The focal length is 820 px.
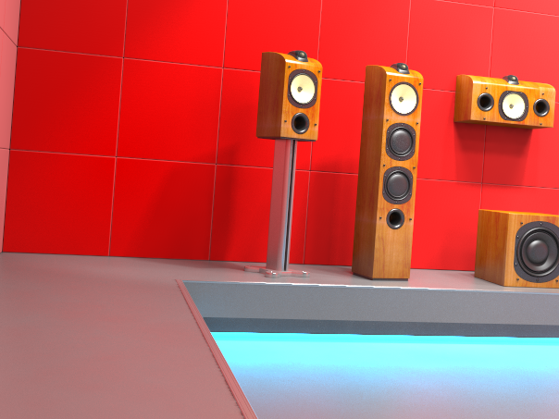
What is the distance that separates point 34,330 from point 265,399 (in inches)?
30.3

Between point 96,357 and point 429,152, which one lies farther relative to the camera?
point 429,152

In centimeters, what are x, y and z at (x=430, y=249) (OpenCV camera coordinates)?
(84, 22, 453)

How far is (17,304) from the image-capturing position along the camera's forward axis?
8.84 ft

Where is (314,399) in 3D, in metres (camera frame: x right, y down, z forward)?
(0.11, 0.62, 2.70)

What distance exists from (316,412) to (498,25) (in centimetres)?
283

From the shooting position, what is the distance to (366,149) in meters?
4.00

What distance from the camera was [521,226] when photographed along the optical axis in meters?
3.96

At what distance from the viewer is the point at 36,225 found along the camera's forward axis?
413 cm

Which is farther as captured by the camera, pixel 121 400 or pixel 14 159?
pixel 14 159

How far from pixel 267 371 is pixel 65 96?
1.87m

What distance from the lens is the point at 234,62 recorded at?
14.0 feet

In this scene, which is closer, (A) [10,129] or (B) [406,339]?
(B) [406,339]

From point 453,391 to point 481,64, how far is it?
7.40 ft

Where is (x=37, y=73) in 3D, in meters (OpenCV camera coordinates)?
(-1.18, -0.67, 4.09)

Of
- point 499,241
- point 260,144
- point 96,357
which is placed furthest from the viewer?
point 260,144

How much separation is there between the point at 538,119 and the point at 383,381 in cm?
205

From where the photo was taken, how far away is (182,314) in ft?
8.80

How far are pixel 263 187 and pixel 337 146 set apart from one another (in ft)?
1.50

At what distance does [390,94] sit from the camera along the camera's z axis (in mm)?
3845

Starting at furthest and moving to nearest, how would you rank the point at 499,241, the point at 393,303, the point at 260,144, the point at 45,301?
the point at 260,144 > the point at 499,241 > the point at 393,303 > the point at 45,301

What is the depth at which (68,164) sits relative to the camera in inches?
163

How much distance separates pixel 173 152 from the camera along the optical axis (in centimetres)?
423
